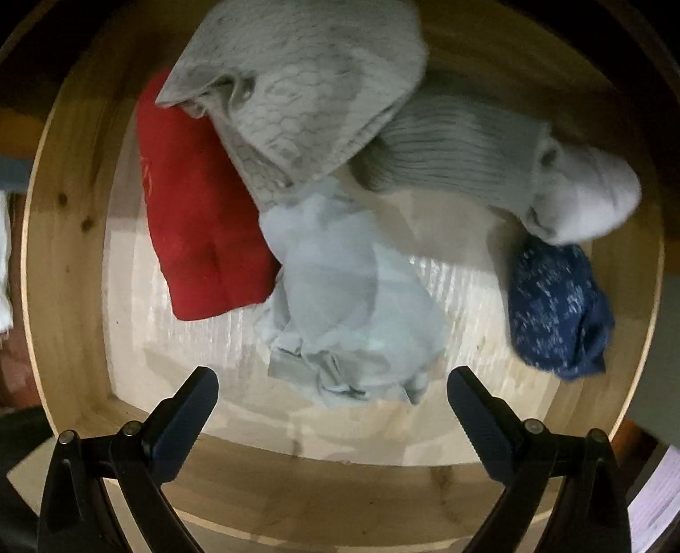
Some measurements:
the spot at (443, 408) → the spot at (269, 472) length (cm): 12
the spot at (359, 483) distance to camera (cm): 14
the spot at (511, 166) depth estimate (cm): 9
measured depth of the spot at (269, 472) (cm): 14
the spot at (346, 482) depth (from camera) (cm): 14
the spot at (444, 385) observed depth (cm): 15
